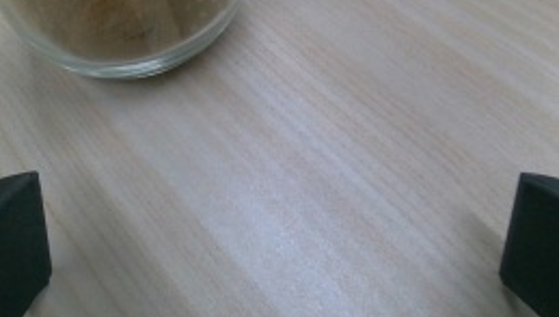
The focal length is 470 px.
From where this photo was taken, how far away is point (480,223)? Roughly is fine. I'd estimate 12 centimeters.
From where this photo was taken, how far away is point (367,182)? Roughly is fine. I'd estimate 12 centimeters.
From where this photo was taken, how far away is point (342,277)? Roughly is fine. I'd estimate 11 centimeters.
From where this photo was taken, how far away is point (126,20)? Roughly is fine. I'd estimate 11 centimeters.
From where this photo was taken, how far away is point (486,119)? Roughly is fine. I'd estimate 14 centimeters.
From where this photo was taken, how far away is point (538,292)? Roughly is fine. I'd estimate 9 centimeters.
